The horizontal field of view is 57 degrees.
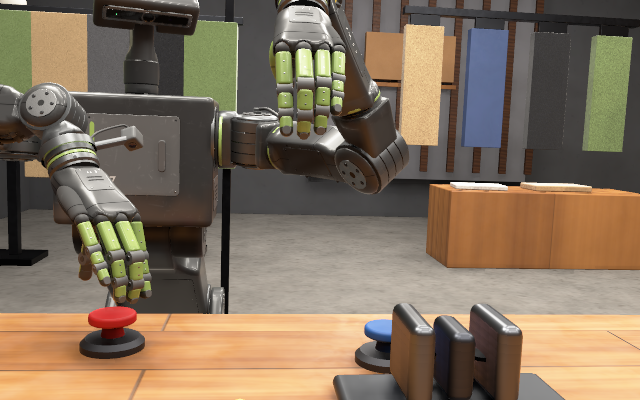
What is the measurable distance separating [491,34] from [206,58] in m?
3.452

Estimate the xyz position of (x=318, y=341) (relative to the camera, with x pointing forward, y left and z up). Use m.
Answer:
(0.775, 0.002, -0.184)

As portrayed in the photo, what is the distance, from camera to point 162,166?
1067 mm

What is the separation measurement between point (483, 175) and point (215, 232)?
354.2 cm

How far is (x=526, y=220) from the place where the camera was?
4.749 metres

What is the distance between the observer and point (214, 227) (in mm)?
6287

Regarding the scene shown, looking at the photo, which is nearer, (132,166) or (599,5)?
(132,166)

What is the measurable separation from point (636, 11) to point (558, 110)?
305.6 centimetres

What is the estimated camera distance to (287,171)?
1058mm

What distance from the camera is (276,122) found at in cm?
107.6

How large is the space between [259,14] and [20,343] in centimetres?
686.6

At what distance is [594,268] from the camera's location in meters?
4.859

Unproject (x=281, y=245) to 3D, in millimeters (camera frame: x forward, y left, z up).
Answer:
(5425, 351, -415)

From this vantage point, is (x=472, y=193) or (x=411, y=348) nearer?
(x=411, y=348)

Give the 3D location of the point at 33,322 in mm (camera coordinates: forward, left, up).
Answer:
(809, 389, -167)

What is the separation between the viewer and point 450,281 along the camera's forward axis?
429.6cm

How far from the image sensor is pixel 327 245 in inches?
216.76

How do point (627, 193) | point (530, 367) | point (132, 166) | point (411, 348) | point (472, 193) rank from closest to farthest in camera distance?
point (411, 348), point (530, 367), point (132, 166), point (472, 193), point (627, 193)

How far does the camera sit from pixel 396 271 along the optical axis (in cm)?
455.1

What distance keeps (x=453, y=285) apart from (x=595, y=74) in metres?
2.915

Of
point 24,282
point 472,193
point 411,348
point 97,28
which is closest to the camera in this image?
point 411,348

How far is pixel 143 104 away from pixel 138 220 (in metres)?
0.422

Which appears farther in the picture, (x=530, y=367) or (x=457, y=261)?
(x=457, y=261)
